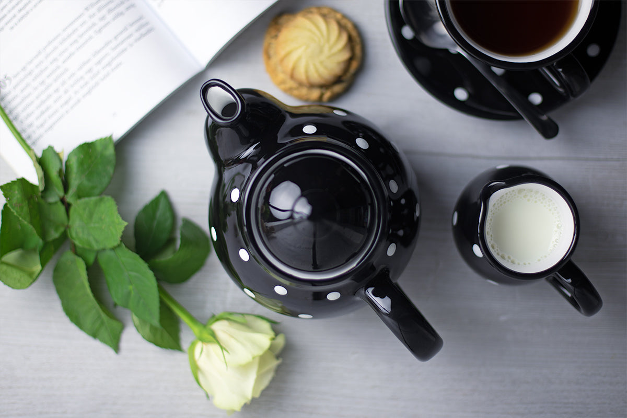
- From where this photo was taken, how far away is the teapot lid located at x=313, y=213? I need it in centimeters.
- 29 cm
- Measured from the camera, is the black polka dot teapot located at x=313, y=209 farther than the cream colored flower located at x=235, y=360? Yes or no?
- no
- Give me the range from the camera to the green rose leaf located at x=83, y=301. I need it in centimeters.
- 41 cm
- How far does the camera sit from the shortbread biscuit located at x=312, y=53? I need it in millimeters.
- 398 mm
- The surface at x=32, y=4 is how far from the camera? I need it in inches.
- 16 in
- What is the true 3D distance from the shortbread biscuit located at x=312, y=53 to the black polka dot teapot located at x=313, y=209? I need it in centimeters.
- 15 cm
